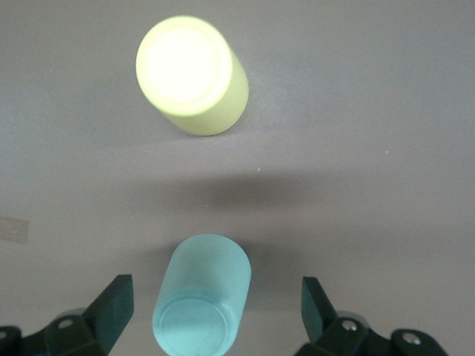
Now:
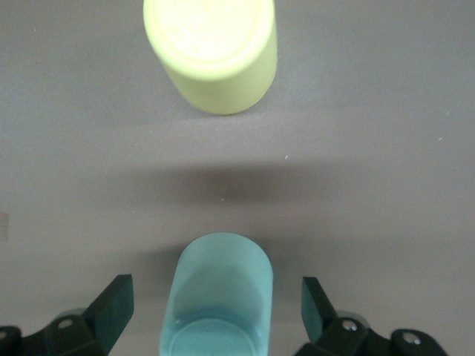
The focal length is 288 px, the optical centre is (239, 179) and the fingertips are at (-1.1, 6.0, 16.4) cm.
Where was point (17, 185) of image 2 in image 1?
[35, 196]
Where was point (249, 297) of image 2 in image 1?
[225, 285]
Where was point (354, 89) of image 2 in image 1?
[313, 112]
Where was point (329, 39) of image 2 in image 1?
[290, 72]
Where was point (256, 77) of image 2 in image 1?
[225, 109]
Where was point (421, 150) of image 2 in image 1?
[373, 161]
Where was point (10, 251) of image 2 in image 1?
[28, 252]
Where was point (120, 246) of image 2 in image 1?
[121, 247]
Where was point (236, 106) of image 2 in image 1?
[215, 129]
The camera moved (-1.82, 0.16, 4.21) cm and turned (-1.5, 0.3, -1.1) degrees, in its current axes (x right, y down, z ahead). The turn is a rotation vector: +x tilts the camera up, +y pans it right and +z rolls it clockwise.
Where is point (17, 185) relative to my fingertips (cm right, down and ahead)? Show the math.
Match in image 1: (35, 196)
Lens distortion: small
Without the rotation = (35, 196) rotated by (1.5, -0.3, 1.1) degrees = (33, 185)
Parallax in x = 33 - 17 = 16 px
Pixels from centre = 33 - 239 = -206 px
Depth = (focal length · move right - pixels from centre · move ahead) / parallax = (288 · (-1.82) - (-206) · 4.21) / 16 = (-524.16 - (-867.26)) / 16 = 343.1 / 16 = 21.4 cm
Right of the camera ≈ -16.7 cm
Down from the camera ≈ 0.4 cm
From the fingertips = (right, down, depth) - fingertips = (-16.7, 0.4, 21.4) - (-1.1, 6.0, 16.4) = (-15.6, -5.6, 5.0) cm
Would closing now pinch that exact spot? no
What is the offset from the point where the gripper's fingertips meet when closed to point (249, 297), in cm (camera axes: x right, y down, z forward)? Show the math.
Match in image 1: (225, 285)
Lens distortion: small
Without the rotation = (225, 285) rotated by (1.5, -0.3, 1.1) degrees = (222, 276)
Parallax in x = 222 - 249 = -27 px
Pixels from centre = 222 - 239 = -17 px
Depth = (focal length · move right - pixels from centre · move ahead) / parallax = (288 · (-1.82) - (-17) · 4.21) / (-27) = (-524.16 - (-71.57)) / (-27) = -452.59 / (-27) = 16.8 cm
Right of the camera = (x - centre x) · depth / focal length = (249 - 239) · 16.8 / 288 = 0.6 cm
Down from the camera = (y - centre y) · depth / focal length = (297 - 179) · 16.8 / 288 = 6.9 cm
From the fingertips = (right, down, depth) - fingertips = (0.6, 6.9, 16.8) - (-1.1, 6.0, 16.4) = (1.7, 0.9, 0.4) cm
Would closing now pinch that exact spot? maybe
